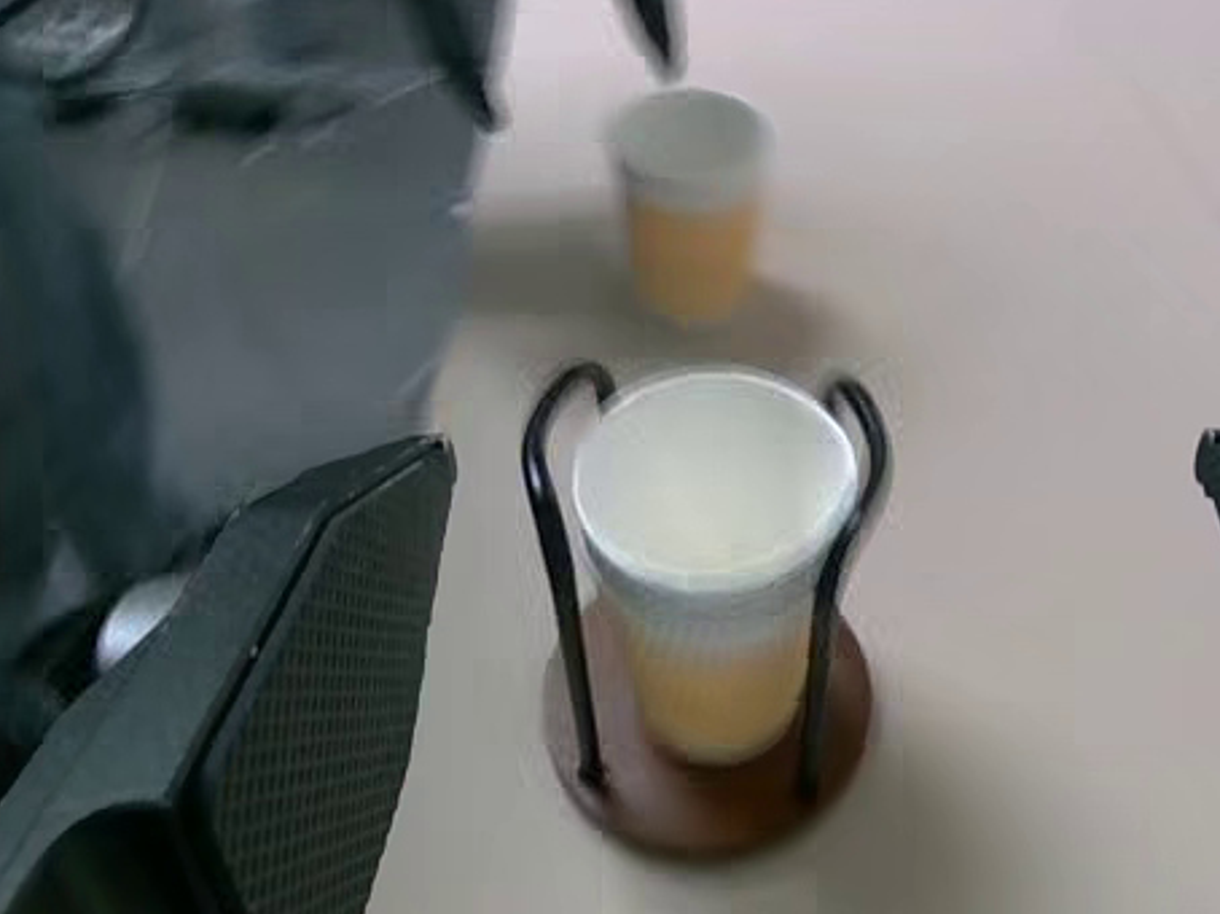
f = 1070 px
Measured end to end, the cup at <686, 143> is approximately 99 millimetres.
In camera coordinates, the cup at <686, 143> has a depth of 426 millimetres.
The width across the cup at <686, 143> works out to 52 millimetres.
